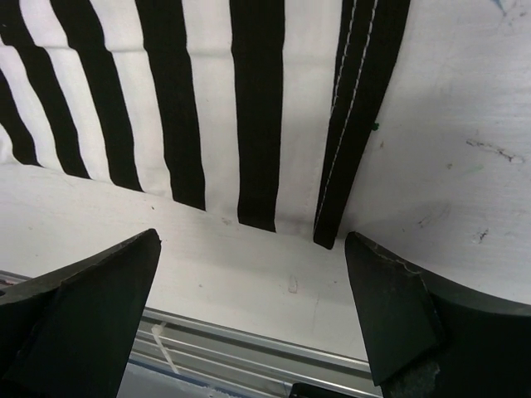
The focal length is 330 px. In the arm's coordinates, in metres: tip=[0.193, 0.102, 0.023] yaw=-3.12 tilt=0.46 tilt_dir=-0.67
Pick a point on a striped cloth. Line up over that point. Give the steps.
Striped cloth: at (233, 108)
Going straight down, the gripper lands at: (264, 220)
Offset right in the picture ~ -0.014 m
Offset up in the picture ~ 0.055 m
Picture right, in the arm's axes = (cos(yaw), sin(yaw)) = (cos(-3.12), sin(-3.12)) = (-1.000, -0.022)
Picture up, in the arm's axes = (-sin(yaw), cos(yaw)) = (0.022, -1.000)
Move = offset right * picture right + offset up * picture up = -0.014 * (-1.000, -0.022) + 0.055 * (0.022, -1.000) = (0.015, -0.055) m
Goal = tip + move = (0.193, 0.102) + (0.015, -0.055) = (0.208, 0.047) m
Distance to move = sqrt(0.015**2 + (-0.055)**2) = 0.057 m
Already lined up (within 0.02 m)? 0.057 >= 0.02, so no
